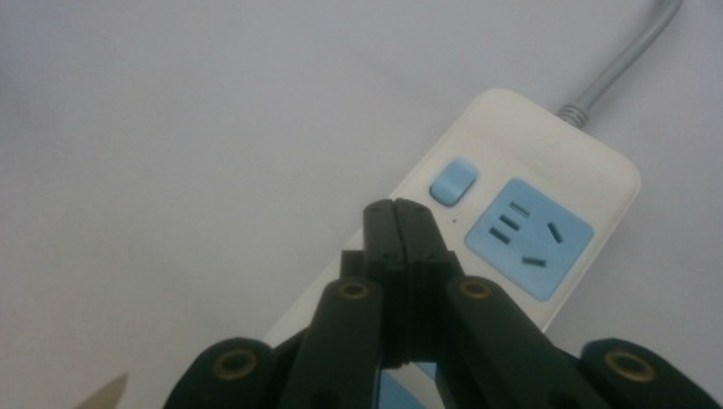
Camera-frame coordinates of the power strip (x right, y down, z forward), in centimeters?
(6.2, -0.6, 13.9)
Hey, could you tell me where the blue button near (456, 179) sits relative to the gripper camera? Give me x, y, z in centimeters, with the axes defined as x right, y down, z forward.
(3.6, -0.9, 14.2)
